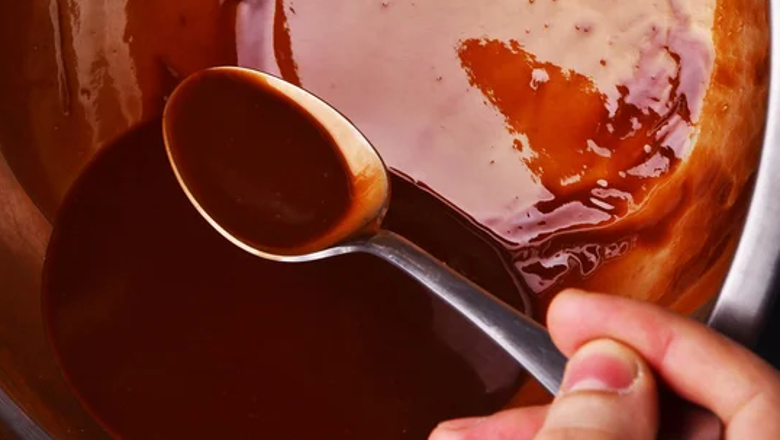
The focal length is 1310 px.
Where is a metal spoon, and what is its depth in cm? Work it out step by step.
Location: (370, 228)
Edges: (184, 83), (561, 371)
Apparent span = √((561 − 184)² + (371 − 83)²) = 474 px
Physical span ≈ 11.5 cm
Depth = focal length × physical span / apparent span = 1310 × 11.5 / 474 = 31.8 cm
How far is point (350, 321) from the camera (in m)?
0.331
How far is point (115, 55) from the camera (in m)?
0.372
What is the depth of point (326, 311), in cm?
33.1
